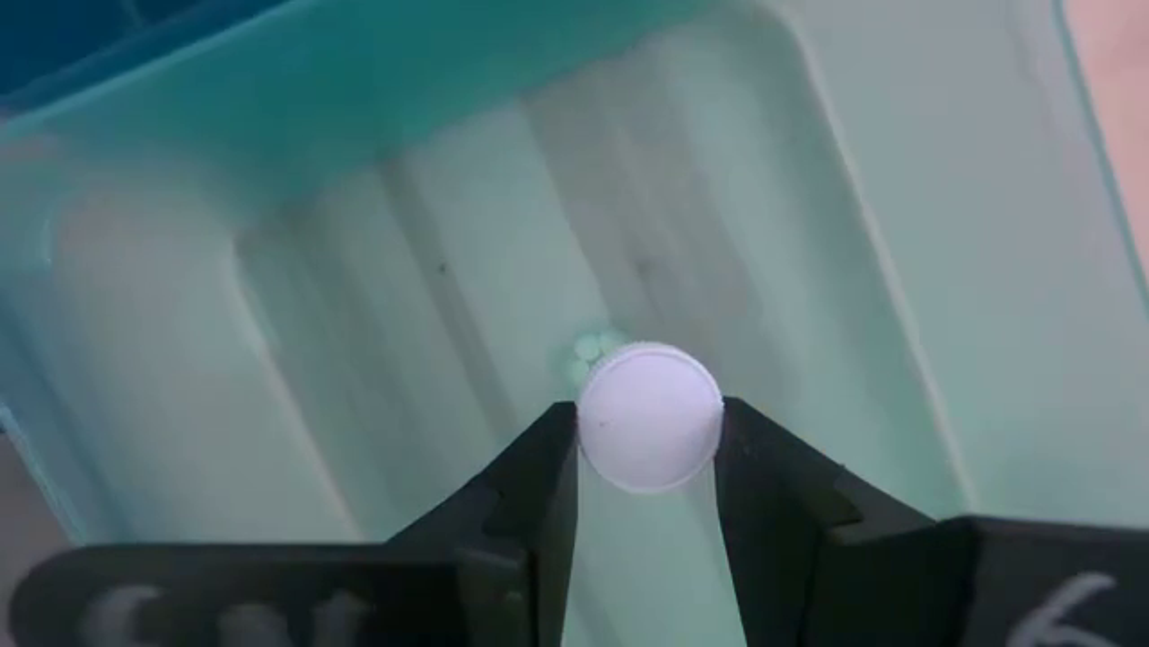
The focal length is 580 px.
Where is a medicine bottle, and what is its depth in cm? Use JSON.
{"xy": [647, 417], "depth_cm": 9.8}
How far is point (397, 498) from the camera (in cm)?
16.6
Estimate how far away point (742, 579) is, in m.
0.086
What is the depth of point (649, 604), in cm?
16.7
